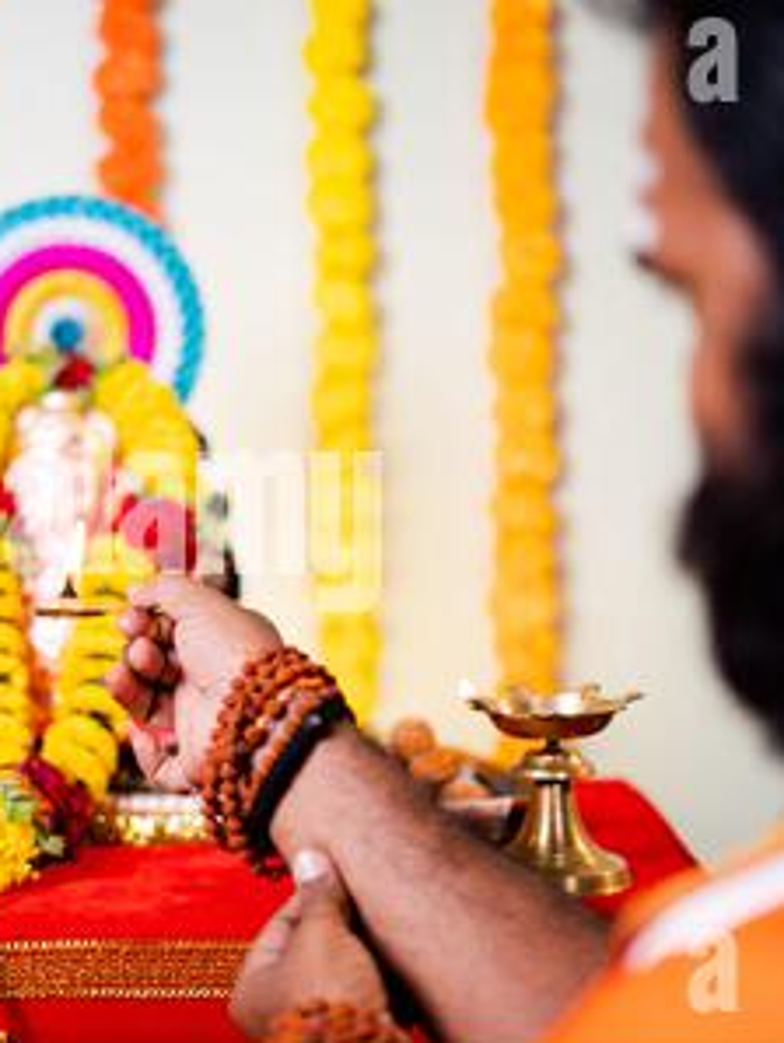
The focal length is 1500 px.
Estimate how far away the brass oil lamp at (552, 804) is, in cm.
199.2
